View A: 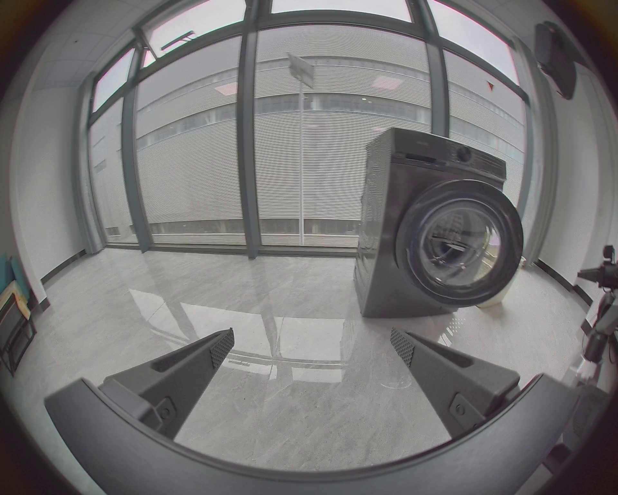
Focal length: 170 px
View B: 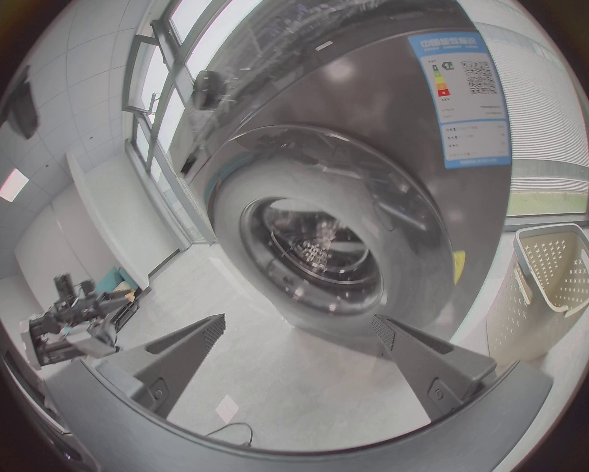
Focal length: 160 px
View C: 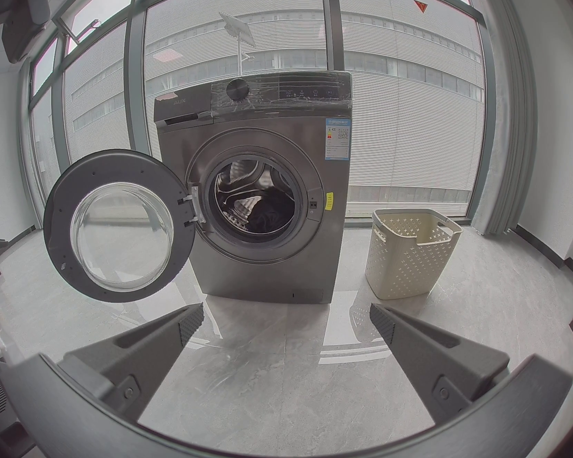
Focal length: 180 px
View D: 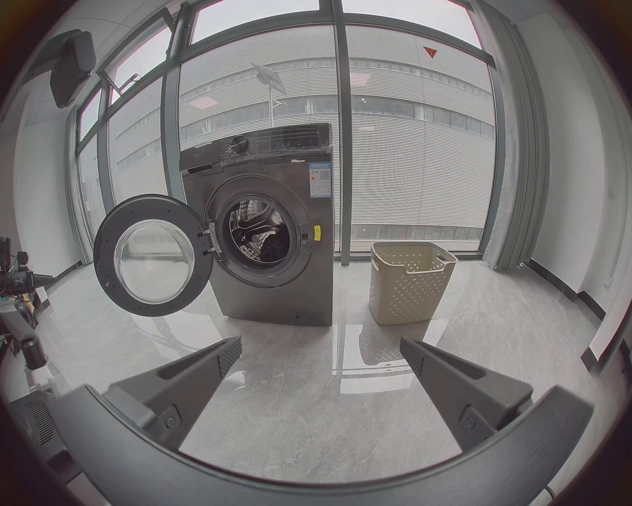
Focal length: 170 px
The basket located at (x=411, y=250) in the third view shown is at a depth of 588mm.
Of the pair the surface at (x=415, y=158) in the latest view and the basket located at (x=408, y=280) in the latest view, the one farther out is the surface at (x=415, y=158) in the latest view.
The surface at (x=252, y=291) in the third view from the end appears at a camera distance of 1055mm.
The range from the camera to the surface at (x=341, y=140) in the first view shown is 1091mm.
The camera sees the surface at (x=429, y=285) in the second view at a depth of 172mm.
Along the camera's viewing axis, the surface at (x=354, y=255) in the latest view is 1401mm out.
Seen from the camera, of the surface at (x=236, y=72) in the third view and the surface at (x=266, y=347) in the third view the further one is the surface at (x=236, y=72) in the third view.
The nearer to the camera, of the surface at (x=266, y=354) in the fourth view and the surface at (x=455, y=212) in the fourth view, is the surface at (x=266, y=354) in the fourth view.
